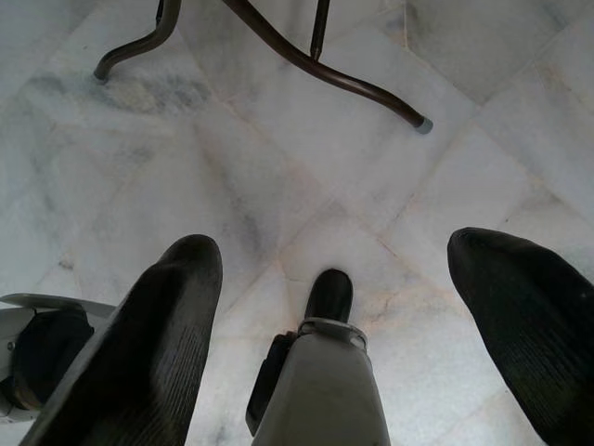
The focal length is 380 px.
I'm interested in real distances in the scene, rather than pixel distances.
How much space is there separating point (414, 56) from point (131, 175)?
56.2 centimetres

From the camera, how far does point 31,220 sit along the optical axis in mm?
717

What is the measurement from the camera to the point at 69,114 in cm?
73.6

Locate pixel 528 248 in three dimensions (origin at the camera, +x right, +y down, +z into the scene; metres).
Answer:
(0.049, 0.006, 0.078)

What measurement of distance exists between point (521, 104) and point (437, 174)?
0.627 feet

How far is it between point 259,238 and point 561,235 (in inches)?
19.72

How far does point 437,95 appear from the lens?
65.4 cm

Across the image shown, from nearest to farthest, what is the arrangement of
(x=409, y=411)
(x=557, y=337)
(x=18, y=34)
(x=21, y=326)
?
(x=557, y=337)
(x=21, y=326)
(x=409, y=411)
(x=18, y=34)

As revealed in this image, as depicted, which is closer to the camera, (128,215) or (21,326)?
(21,326)

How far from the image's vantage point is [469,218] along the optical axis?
62.3 centimetres

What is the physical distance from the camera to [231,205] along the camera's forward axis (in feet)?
2.194

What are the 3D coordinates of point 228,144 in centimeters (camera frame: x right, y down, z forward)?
(-12.2, -13.5, 68.2)

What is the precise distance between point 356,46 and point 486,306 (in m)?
0.684

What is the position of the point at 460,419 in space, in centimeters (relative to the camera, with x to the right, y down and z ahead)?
(26.2, 31.8, 58.9)

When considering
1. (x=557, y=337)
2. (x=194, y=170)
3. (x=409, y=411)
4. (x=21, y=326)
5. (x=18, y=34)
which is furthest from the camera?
(x=18, y=34)

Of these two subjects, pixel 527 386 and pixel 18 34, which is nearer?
pixel 527 386

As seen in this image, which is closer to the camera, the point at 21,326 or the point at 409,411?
the point at 21,326

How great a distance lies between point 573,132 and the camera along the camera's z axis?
62.8 centimetres

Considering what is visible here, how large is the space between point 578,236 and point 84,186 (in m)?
0.873

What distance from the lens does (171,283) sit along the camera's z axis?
0.234ft

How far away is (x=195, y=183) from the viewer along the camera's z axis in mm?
681

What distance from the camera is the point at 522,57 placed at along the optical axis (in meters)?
0.653

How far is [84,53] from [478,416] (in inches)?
38.47
